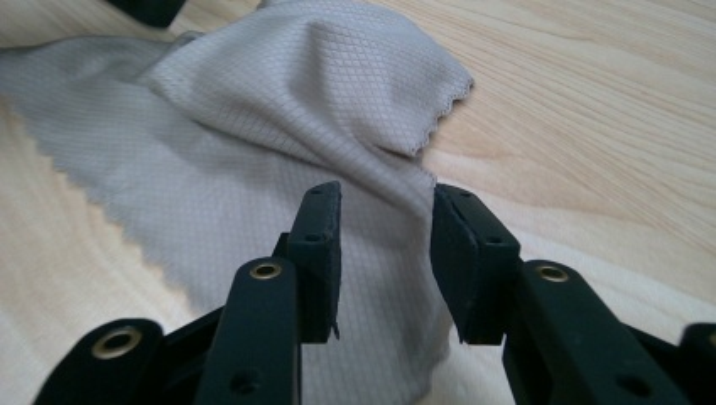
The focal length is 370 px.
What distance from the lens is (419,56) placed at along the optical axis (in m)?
0.166

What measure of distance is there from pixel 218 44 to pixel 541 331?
0.503 feet

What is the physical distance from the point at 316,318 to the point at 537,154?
0.129 meters

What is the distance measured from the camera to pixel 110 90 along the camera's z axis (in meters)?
0.181

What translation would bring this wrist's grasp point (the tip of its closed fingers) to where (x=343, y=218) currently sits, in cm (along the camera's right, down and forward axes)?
(-1.4, -0.3, 2.4)

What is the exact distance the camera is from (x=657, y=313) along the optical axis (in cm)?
12.7

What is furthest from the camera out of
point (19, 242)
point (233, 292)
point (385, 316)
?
point (19, 242)

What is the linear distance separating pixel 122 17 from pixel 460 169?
0.214 meters

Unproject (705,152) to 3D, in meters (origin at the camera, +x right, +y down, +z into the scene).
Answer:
(0.154, -0.022, 0.161)

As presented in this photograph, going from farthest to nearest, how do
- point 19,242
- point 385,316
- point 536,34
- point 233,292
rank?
point 536,34 → point 19,242 → point 385,316 → point 233,292

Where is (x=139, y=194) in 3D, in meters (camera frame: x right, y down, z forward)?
(-0.091, -0.004, 0.152)

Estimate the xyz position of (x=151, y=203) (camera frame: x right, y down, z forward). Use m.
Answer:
(-0.085, 0.000, 0.150)

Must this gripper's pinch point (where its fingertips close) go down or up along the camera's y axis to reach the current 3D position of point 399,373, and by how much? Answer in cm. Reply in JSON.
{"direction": "down", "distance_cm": 4.7}

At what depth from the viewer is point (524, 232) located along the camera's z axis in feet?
0.469

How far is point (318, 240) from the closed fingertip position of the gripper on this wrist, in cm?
3.7

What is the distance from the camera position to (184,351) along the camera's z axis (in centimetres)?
6.3

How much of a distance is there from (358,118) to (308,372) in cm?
9.7

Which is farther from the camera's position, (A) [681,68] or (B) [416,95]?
(A) [681,68]

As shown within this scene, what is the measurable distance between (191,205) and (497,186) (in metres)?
0.126

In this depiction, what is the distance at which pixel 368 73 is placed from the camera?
0.502 ft

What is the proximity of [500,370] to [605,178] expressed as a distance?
95mm

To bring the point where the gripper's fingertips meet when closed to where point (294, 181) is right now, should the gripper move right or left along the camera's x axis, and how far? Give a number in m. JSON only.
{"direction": "left", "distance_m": 0.034}

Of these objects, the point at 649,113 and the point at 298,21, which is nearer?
the point at 298,21

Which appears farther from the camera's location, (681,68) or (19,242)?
(681,68)

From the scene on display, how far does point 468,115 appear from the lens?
17.3 centimetres

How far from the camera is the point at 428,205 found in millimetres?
139

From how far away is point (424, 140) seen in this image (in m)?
0.157
